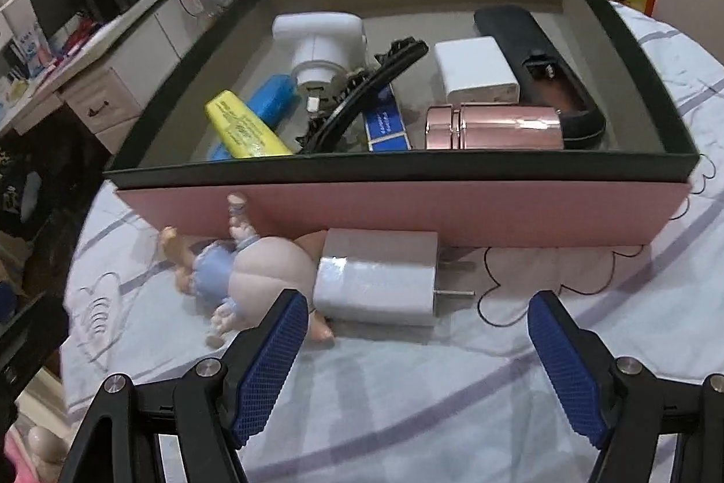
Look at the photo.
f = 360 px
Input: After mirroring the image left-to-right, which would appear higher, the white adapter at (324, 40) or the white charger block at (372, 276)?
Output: The white adapter.
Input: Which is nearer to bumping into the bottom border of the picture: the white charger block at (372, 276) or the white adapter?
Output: The white charger block.
